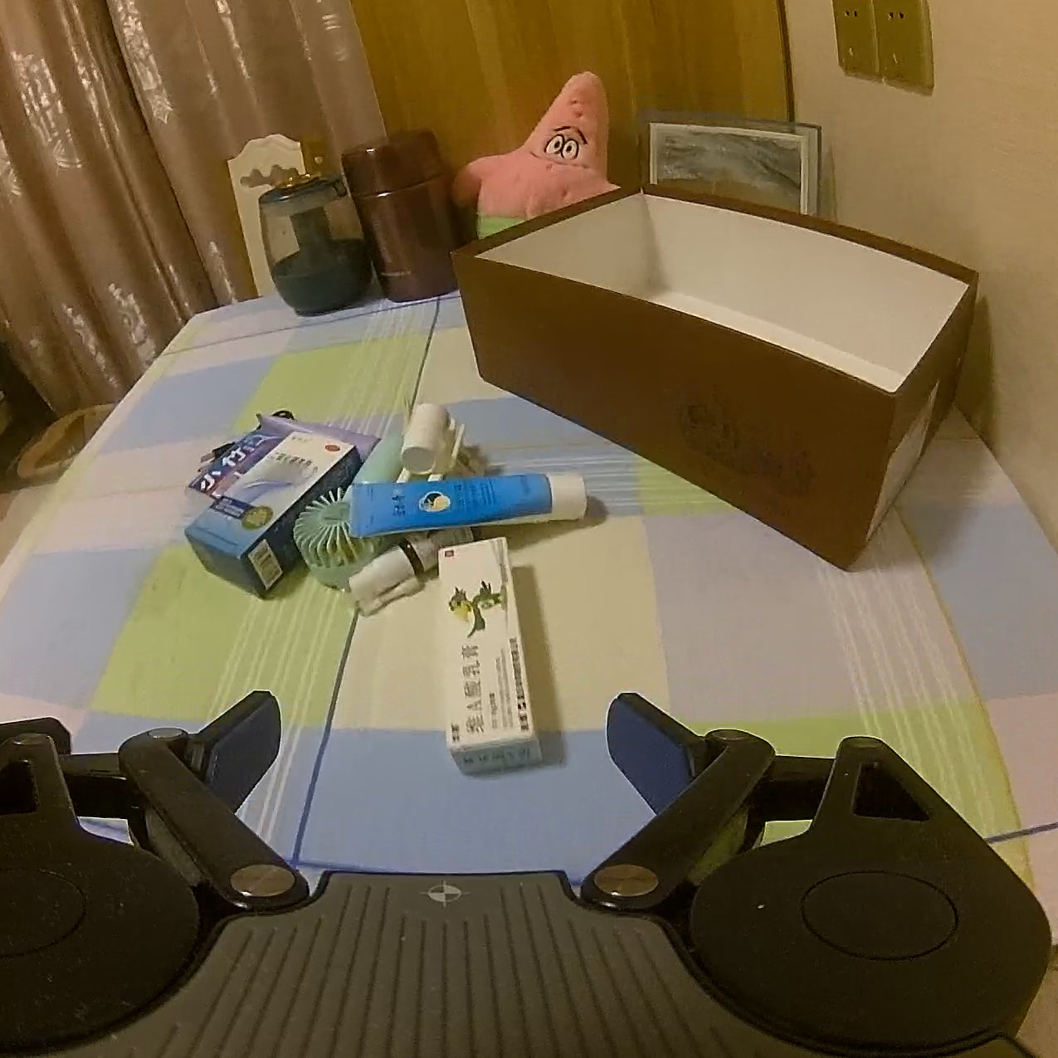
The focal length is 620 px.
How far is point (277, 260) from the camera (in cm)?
67.6
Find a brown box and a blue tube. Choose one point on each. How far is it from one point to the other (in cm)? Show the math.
Brown box: at (774, 355), depth ≈ 26.3 cm
Blue tube: at (520, 498), depth ≈ 35.6 cm
Difference across the image ≈ 13.4 cm
Depth difference = 35.6 − 26.3 = 9.3 cm
Total distance = √(difference across the image² + depth difference²) = √(13.4² + 9.3²) = 16.3 cm
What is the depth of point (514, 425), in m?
0.462
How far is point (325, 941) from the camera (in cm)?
4.9
